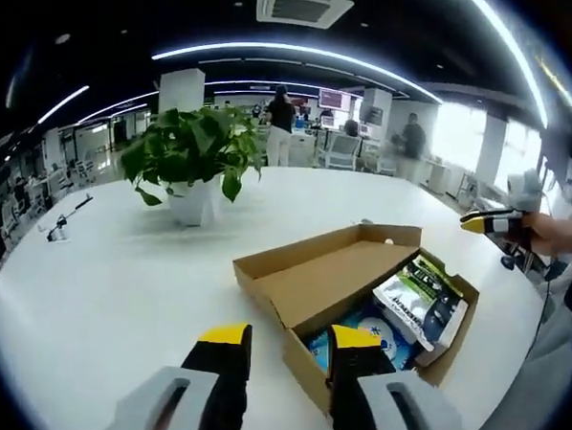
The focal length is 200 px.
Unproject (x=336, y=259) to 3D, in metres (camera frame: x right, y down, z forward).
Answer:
(0.091, 0.079, 0.350)

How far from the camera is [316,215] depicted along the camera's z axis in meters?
0.573

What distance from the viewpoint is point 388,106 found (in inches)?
176.13

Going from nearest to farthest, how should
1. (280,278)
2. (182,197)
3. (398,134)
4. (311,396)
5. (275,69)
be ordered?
(311,396)
(280,278)
(182,197)
(398,134)
(275,69)

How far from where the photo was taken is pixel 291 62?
3.768 metres

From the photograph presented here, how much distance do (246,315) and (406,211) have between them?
685 mm

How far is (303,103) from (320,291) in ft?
20.959

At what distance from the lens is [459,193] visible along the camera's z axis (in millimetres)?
3098

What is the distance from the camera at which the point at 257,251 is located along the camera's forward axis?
41.3 centimetres

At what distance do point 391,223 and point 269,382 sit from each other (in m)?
0.558

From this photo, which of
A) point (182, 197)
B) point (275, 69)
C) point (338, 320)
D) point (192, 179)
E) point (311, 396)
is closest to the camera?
point (311, 396)

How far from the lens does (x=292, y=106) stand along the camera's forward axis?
2.431 m

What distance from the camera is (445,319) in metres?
0.189

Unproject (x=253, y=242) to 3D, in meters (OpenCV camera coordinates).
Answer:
(-0.073, 0.061, 0.438)

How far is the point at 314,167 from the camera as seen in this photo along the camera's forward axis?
10.006ft

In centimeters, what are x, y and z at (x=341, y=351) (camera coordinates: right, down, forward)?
(2.4, 5.9, 7.1)

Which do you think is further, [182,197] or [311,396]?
[182,197]

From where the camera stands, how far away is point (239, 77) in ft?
15.559

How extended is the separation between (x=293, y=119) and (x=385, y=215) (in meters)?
2.330

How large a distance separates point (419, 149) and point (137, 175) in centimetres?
348.5

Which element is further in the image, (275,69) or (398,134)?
(275,69)

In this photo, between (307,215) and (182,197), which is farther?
(307,215)

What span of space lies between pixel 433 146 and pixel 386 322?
5183mm
